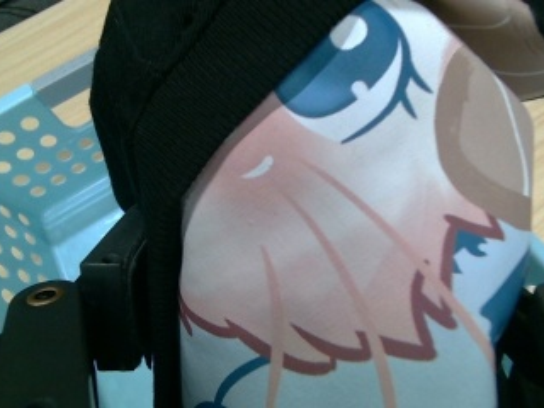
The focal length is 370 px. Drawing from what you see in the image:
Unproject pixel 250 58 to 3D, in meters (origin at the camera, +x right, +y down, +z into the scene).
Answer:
(-0.003, -0.021, 0.053)

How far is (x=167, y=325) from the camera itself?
6.5cm

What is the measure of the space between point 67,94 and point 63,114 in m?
0.099

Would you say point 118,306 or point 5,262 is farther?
point 5,262

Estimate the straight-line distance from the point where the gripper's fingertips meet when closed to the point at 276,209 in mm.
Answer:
63

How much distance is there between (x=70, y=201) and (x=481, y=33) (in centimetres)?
25.6

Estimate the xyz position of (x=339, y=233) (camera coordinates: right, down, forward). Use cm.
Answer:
(0.9, 0.4, 4.9)

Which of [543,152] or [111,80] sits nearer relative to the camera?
[111,80]

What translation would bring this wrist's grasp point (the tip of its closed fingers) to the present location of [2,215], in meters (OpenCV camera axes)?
(-0.162, 0.000, 0.092)

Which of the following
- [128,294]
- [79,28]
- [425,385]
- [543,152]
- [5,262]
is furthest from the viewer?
[79,28]

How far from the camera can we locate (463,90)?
0.054 meters

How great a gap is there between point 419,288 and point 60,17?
1.302 ft

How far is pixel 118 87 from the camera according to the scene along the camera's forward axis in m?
0.063

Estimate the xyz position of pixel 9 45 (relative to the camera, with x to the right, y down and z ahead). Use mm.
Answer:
(-239, -145, 319)

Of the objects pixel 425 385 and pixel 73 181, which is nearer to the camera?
pixel 425 385

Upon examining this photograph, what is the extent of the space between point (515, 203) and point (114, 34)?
0.072 metres

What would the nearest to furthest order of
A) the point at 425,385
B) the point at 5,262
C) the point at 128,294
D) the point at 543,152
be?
the point at 425,385 → the point at 128,294 → the point at 5,262 → the point at 543,152

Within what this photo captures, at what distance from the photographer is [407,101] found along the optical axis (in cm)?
5.1

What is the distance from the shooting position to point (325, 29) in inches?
2.03

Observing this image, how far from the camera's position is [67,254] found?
0.235 meters

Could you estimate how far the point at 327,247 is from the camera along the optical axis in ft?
0.161

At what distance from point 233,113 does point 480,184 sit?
36 mm

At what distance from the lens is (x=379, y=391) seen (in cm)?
4.9

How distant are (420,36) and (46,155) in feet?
0.737

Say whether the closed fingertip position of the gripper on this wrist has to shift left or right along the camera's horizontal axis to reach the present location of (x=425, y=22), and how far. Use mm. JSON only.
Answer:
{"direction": "right", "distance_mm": 18}

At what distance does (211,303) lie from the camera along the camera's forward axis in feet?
0.178

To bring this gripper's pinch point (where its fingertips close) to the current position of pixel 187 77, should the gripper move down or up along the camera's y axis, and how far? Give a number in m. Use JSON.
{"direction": "up", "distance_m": 0.026}
